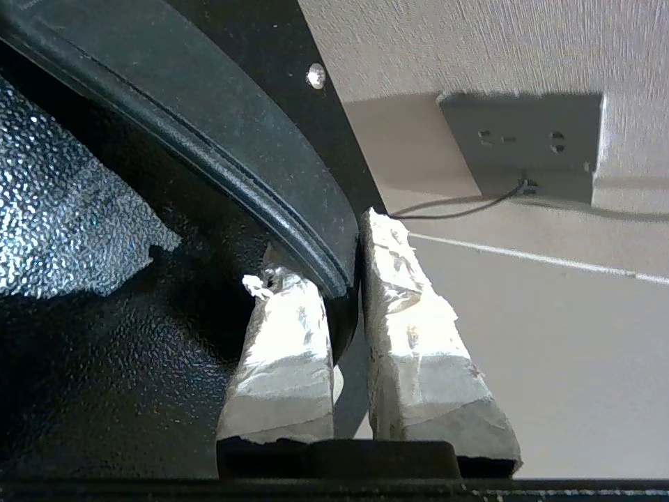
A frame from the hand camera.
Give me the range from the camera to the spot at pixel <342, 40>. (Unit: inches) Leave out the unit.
10.6
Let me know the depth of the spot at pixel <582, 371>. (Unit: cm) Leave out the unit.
55.1
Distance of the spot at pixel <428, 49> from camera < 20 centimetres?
Nope
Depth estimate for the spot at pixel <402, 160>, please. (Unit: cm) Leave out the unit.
40.7
